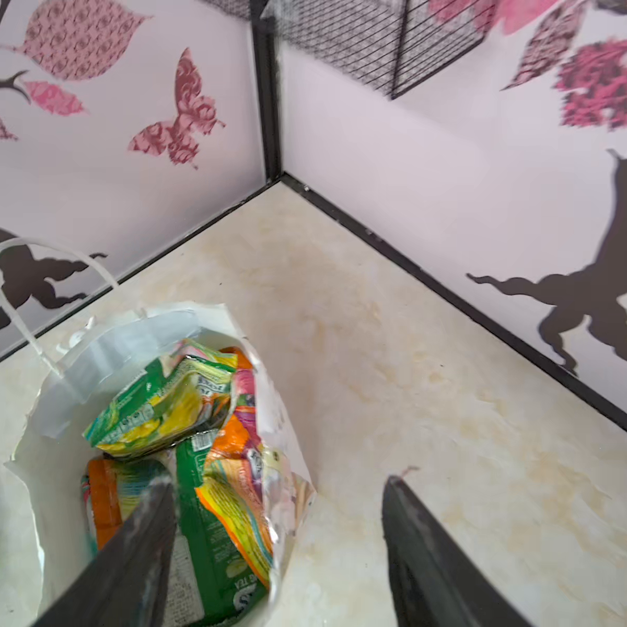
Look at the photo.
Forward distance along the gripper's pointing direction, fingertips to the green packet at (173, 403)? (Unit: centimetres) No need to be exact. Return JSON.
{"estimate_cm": 18}
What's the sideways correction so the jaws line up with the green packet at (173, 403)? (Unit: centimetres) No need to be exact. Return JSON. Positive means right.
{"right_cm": -9}
